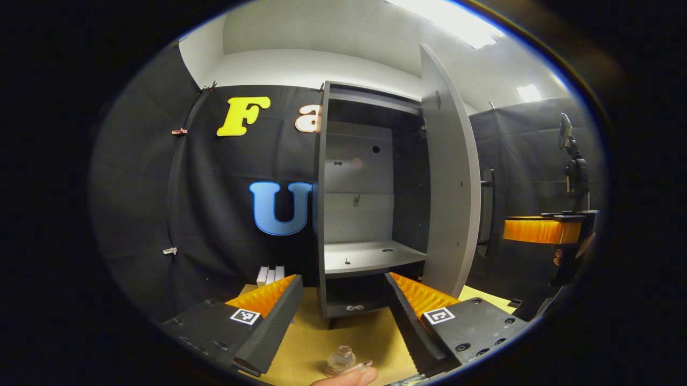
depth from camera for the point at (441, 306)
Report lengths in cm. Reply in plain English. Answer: From the viewpoint of this photo, the point at (441, 306) is 7.4 cm away.
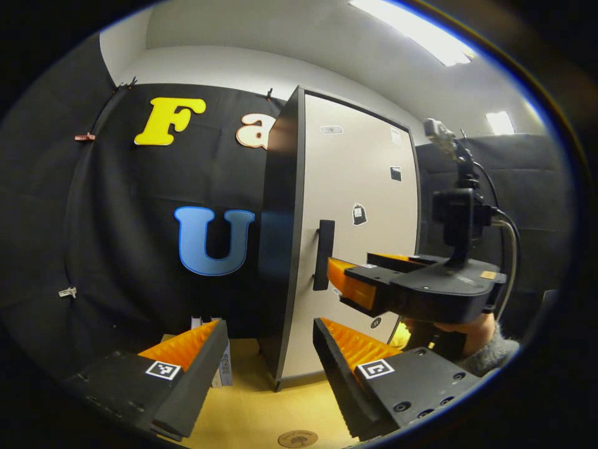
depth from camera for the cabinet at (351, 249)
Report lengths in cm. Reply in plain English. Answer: From the viewpoint of this photo, the cabinet at (351, 249) is 41.3 cm away.
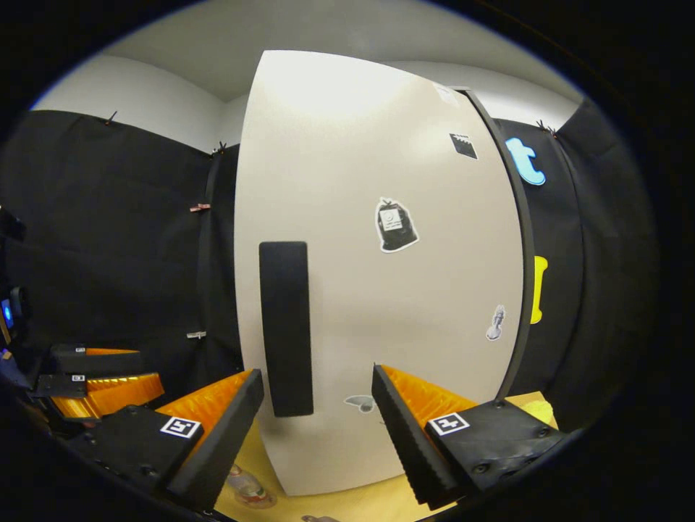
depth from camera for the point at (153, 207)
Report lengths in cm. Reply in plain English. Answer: From the viewpoint of this photo, the point at (153, 207) is 70.1 cm away.
